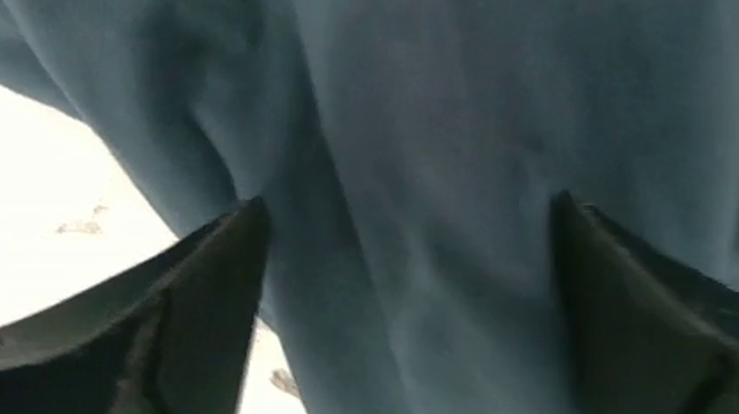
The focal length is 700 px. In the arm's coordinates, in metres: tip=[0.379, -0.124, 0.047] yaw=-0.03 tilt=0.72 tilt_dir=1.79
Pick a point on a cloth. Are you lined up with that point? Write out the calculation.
Cloth: at (376, 29)
Spot straight below the gripper: (407, 216)
Error right in the picture ≈ -0.003 m
Error up in the picture ≈ 0.041 m
Picture right, in the arm's axes = (cos(yaw), sin(yaw)) = (cos(-0.03), sin(-0.03)) = (1.000, -0.030)
Picture up, in the arm's axes = (-sin(yaw), cos(yaw)) = (0.030, 1.000)
Move = error right * picture right + error up * picture up = -0.003 * (1.000, -0.030) + 0.041 * (0.030, 1.000) = (-0.002, 0.041) m
Goal = tip + move = (0.379, -0.124) + (-0.002, 0.041) = (0.377, -0.083) m
Length of the move = sqrt((-0.002)^2 + 0.041^2) = 0.041 m
Lined up (within 0.02 m)? 0.041 >= 0.02, so no
